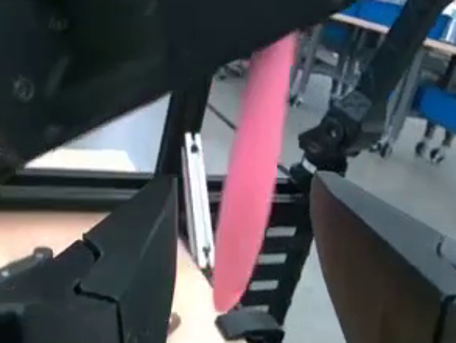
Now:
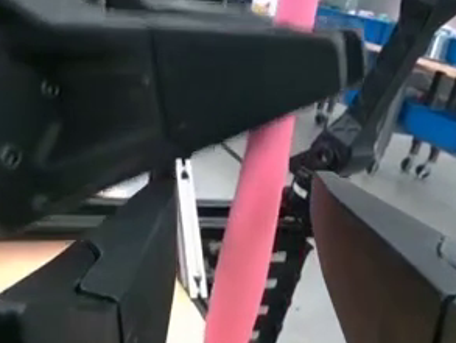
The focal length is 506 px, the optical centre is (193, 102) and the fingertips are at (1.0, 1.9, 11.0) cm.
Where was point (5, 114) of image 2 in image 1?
[16, 47]
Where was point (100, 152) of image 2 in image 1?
[108, 82]
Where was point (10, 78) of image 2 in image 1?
[19, 12]
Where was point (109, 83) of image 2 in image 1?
[114, 15]
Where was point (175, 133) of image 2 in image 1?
[179, 60]
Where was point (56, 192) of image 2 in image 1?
[67, 123]
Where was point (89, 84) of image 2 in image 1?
[95, 17]
